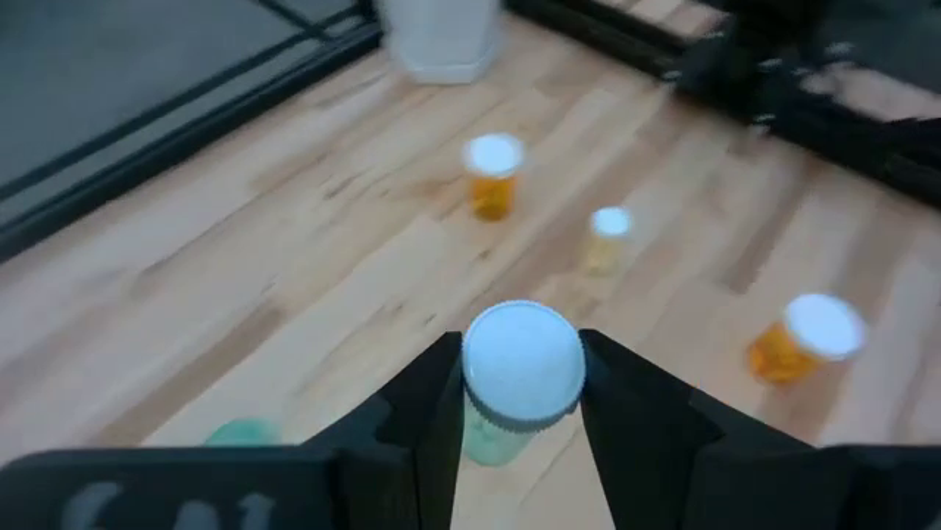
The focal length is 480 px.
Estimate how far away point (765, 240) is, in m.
0.431
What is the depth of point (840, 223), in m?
0.443
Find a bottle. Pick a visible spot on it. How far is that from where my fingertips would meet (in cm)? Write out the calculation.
Where the fingertips would meet: at (519, 353), depth ≈ 11.0 cm
Bottle: at (815, 336), depth ≈ 30.6 cm
Ahead = object depth - fingertip depth = 30.6 - 11.0 = 19.6 cm
Right of the fingertips ≈ 21.1 cm
Down from the fingertips ≈ 2.4 cm
Straight-line distance = sqrt(ahead^2 + right^2 + down^2) = sqrt(19.6^2 + 21.1^2 + 2.4^2) = 28.9 cm
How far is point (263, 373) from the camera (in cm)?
35.8
